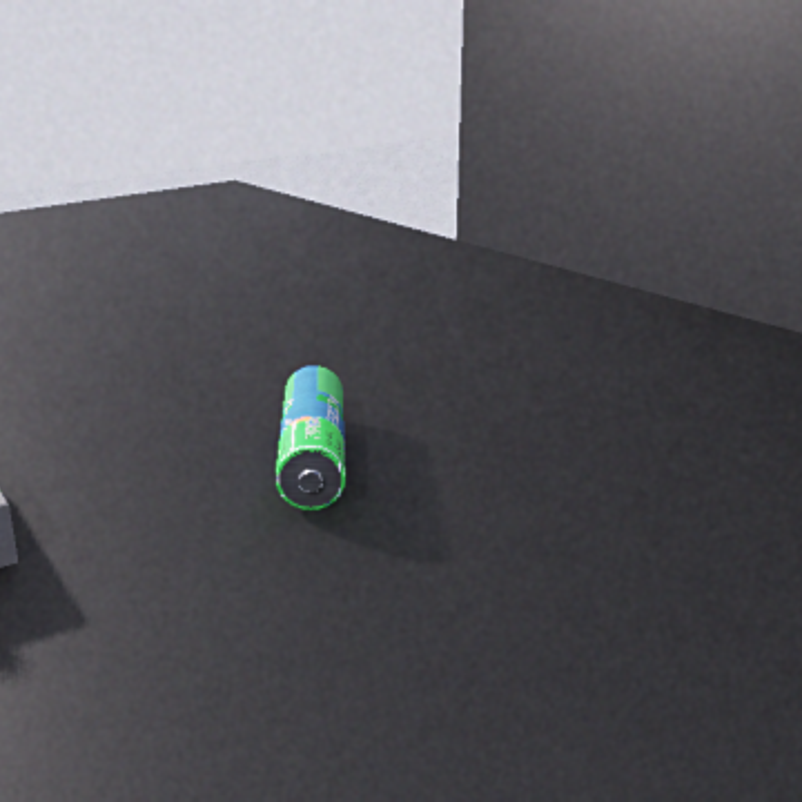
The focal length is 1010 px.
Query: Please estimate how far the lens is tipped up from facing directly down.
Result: roughly 67 degrees
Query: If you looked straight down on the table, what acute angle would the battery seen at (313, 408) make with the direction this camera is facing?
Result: roughly 4 degrees
